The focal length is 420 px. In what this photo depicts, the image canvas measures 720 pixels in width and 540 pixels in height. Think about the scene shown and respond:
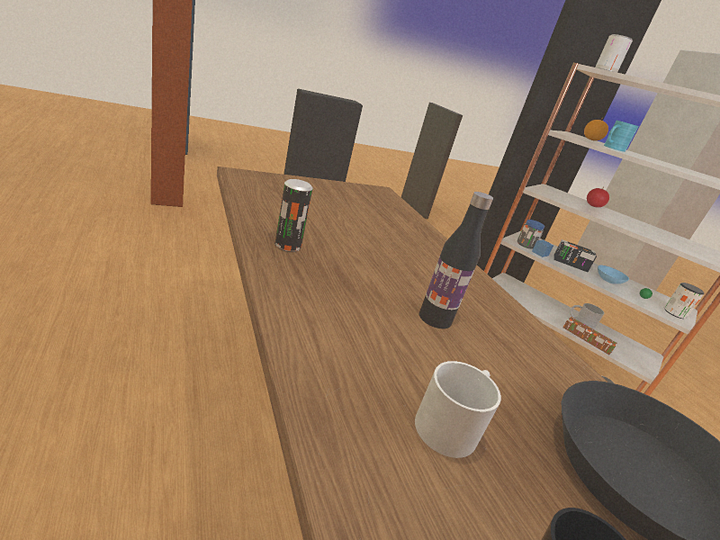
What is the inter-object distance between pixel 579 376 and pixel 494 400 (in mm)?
288

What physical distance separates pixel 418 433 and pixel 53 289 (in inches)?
62.75

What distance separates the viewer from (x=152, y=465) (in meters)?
1.064

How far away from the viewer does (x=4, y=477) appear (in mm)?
960

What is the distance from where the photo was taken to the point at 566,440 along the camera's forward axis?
52.1 centimetres

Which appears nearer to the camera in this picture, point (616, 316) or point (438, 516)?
point (438, 516)

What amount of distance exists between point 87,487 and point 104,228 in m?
1.377

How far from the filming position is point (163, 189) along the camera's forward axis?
232.6cm

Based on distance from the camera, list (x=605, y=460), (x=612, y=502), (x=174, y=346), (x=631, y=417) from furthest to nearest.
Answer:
(x=174, y=346) → (x=631, y=417) → (x=605, y=460) → (x=612, y=502)

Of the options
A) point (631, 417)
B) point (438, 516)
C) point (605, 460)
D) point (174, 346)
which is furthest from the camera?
point (174, 346)

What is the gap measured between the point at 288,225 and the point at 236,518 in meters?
0.721

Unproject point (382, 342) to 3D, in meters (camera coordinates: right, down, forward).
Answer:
(0.035, 0.111, 0.646)

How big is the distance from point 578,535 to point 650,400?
36.0 cm

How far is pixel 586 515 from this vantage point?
333mm

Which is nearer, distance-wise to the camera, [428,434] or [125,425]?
[428,434]

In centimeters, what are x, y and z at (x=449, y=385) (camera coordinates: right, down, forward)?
(11.3, 14.6, 53.5)

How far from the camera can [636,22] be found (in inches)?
70.33

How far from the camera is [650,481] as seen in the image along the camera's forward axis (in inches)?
20.47

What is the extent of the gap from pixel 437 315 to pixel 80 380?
111.3 cm

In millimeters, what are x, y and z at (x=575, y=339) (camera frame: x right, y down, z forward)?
(849, 275, 1662)

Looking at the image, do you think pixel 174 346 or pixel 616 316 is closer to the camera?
pixel 174 346

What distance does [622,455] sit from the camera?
0.548m

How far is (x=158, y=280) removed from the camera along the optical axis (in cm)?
175.2
